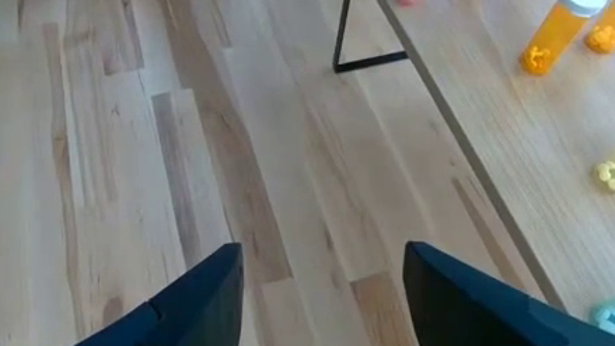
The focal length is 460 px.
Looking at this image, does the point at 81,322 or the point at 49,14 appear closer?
the point at 81,322

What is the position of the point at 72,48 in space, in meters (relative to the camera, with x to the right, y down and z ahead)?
(-0.264, -0.140, 0.498)

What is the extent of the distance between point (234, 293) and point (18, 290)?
36.3cm

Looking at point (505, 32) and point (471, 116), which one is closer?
point (471, 116)

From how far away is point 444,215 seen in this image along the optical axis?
436 mm

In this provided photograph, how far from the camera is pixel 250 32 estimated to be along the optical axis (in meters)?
0.532

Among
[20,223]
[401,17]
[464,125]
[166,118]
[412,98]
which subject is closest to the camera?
[464,125]

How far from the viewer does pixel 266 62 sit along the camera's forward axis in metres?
0.512

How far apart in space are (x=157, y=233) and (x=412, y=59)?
0.260 m

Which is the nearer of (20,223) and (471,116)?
(471,116)

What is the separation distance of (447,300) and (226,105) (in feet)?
1.378

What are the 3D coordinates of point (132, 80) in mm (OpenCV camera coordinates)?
(-189, -100, 483)

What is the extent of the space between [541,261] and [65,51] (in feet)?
1.646

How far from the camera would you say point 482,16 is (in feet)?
1.187

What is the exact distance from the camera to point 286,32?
536mm

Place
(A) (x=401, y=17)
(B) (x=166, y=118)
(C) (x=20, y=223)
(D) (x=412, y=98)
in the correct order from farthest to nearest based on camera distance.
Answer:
1. (D) (x=412, y=98)
2. (B) (x=166, y=118)
3. (C) (x=20, y=223)
4. (A) (x=401, y=17)

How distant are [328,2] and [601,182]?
385mm

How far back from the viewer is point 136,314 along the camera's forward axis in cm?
6.9

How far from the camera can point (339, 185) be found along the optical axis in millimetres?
443

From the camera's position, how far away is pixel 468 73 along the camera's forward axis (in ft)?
1.084

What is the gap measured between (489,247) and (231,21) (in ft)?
1.231

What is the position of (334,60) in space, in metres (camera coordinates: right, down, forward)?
(0.029, -0.124, 0.508)

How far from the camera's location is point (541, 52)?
0.324 metres
